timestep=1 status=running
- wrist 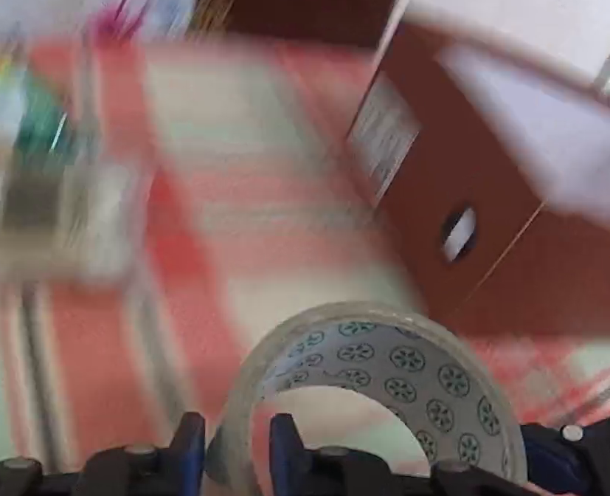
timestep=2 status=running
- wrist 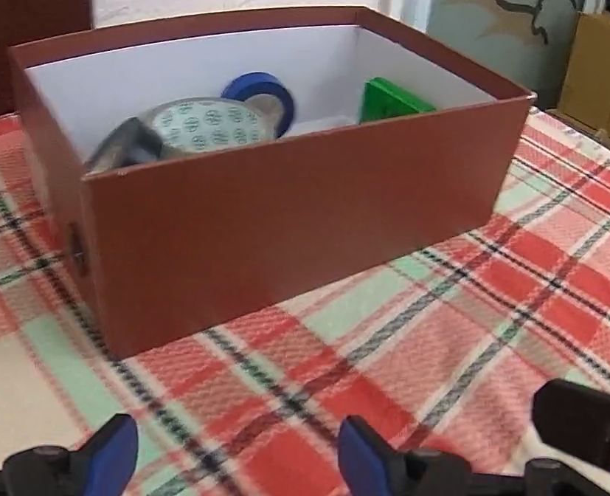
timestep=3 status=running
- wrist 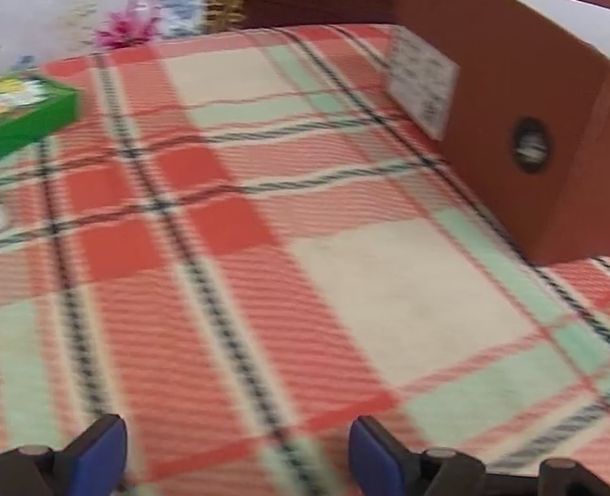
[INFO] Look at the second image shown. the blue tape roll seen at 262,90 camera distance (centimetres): 40
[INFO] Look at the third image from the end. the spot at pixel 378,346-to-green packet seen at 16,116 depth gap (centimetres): 4
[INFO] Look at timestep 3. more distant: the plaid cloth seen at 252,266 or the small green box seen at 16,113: small green box
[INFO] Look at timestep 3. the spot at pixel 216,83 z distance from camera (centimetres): 34
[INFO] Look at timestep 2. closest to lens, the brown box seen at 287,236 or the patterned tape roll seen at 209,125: brown box
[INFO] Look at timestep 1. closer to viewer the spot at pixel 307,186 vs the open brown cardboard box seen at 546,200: open brown cardboard box seen at 546,200
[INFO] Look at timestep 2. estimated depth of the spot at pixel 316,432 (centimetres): 23
